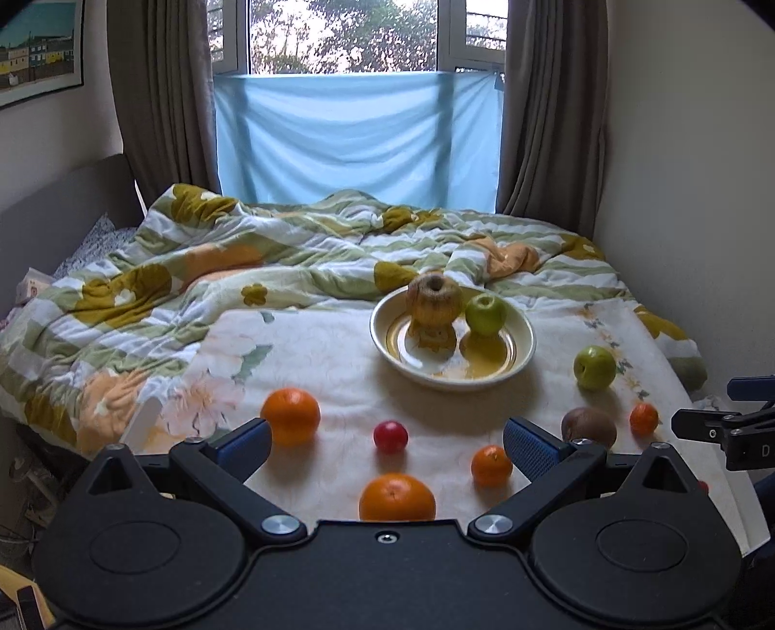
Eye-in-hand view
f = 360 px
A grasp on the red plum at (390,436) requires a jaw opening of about 32mm.
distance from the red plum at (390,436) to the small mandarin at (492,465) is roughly 93mm
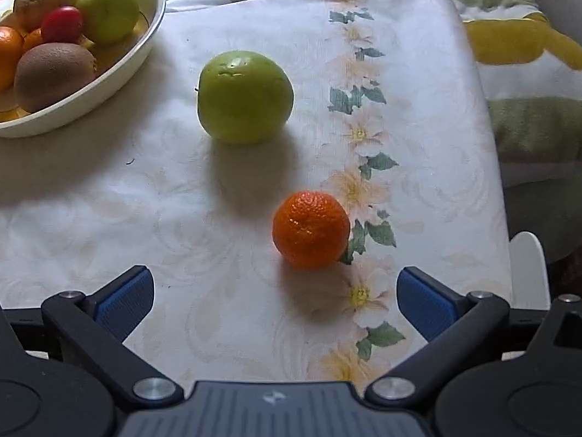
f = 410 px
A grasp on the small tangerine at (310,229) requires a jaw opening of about 36mm.
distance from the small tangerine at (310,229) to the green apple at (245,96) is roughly 78mm
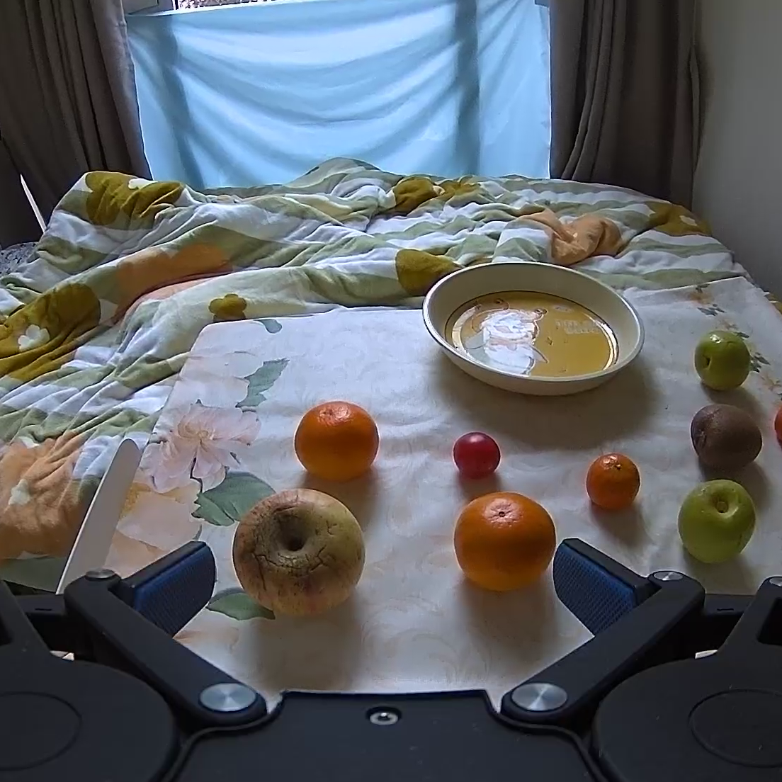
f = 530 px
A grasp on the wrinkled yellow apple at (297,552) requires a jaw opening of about 71mm.
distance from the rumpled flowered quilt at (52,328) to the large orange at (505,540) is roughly 990mm
